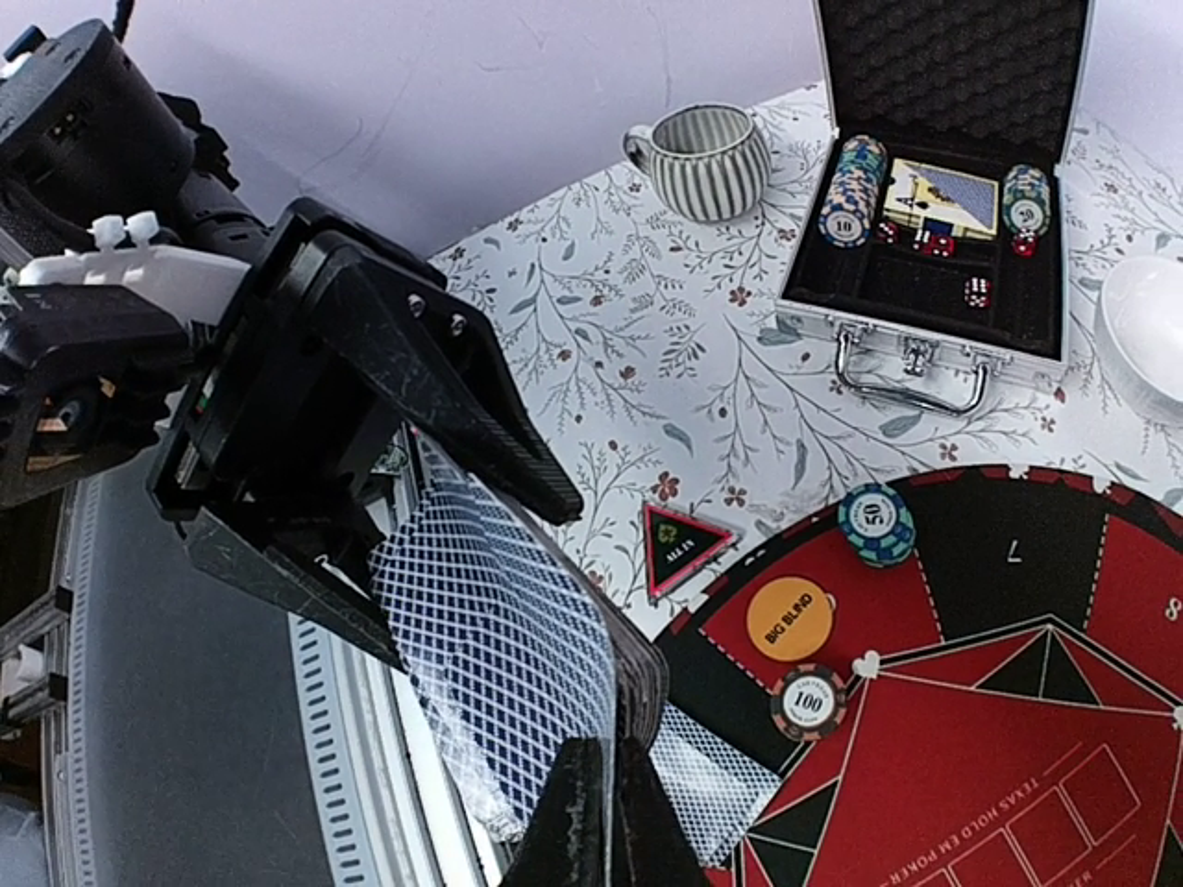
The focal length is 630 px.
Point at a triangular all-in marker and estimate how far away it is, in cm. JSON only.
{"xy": [684, 544], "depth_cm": 37.7}
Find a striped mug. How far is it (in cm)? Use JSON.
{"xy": [705, 157], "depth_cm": 43.7}
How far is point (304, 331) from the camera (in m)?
0.142
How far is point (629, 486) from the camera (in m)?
0.411
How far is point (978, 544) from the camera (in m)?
0.316
